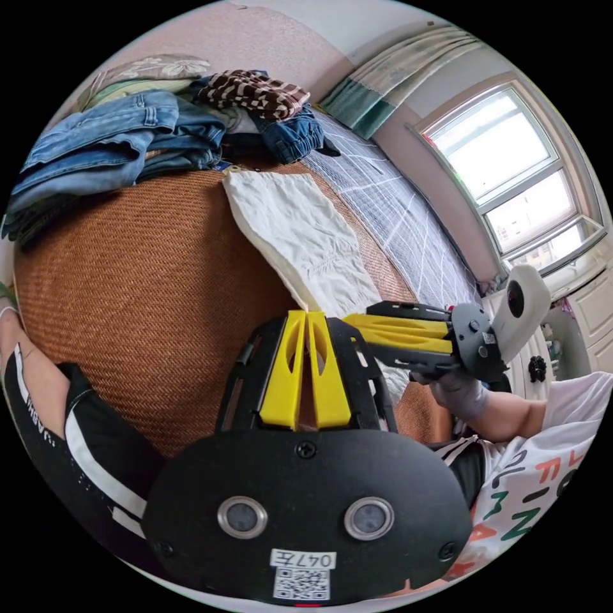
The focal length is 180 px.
### Estimate the real-world distance between the spot at (x=424, y=223) and the spot at (x=412, y=195). [centimetres] No need to be exact. Digits only.
63

### Estimate the camera's range to the spot at (x=411, y=198). [centimetres] No need to be exact. Digits only.
193

### The spot at (x=392, y=175) is how far from the camera? [centimetres] No need to be exact. Digits only.
183

